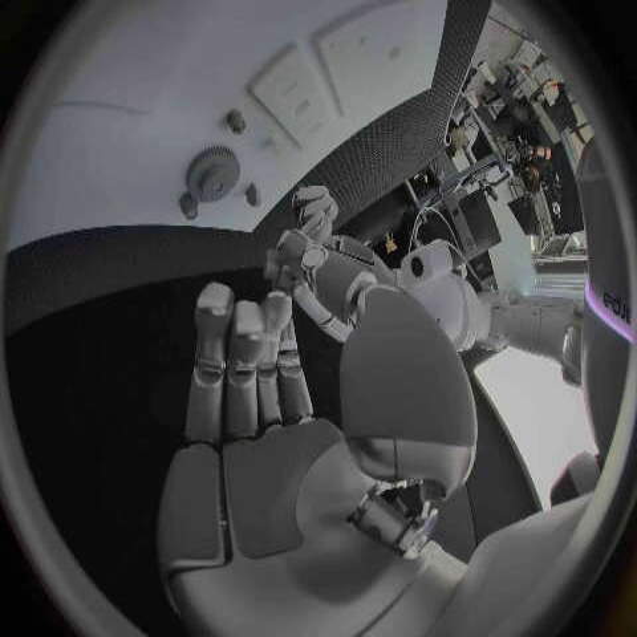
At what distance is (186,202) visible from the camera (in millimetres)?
154

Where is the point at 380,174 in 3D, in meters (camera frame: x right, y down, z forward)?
(0.178, -0.303, 0.397)

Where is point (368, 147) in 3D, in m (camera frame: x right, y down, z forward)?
(0.104, -0.255, 0.270)

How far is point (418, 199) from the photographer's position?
92.5 centimetres

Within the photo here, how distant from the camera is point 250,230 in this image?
1.061ft

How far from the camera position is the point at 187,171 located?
13.3 cm

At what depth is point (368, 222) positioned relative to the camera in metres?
1.324

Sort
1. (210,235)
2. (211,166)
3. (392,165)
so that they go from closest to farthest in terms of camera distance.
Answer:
(211,166) → (210,235) → (392,165)

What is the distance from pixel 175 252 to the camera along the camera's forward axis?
9.01 inches

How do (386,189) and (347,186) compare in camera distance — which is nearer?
(347,186)

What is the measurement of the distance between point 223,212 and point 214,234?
5.0 centimetres

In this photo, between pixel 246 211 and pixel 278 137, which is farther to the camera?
pixel 246 211

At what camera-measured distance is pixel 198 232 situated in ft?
0.760

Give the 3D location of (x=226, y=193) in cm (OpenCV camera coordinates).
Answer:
(-10.0, -11.5, 17.3)

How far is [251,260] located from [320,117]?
14.16 inches

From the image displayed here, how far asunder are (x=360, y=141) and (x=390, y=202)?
1185 mm

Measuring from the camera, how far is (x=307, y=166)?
24.6 centimetres

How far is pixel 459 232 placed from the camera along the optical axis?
832 mm

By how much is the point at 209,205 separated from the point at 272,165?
3.75 inches

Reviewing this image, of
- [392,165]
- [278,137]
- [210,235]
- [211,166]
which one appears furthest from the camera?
[392,165]

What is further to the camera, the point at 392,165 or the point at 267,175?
the point at 392,165

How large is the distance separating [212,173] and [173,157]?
0.043 m

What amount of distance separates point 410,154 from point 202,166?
47.9cm
